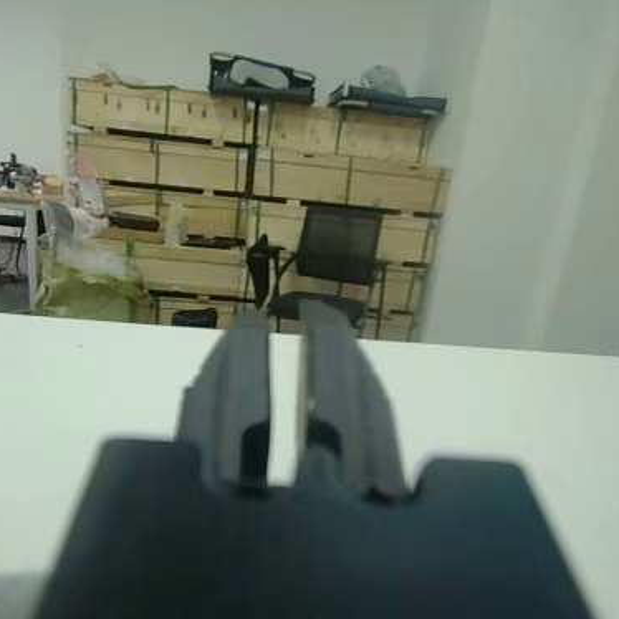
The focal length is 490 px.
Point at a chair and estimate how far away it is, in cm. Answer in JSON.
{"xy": [331, 257], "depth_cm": 254.3}
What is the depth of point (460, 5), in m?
2.52
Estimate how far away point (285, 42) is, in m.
2.92
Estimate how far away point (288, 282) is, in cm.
261.5
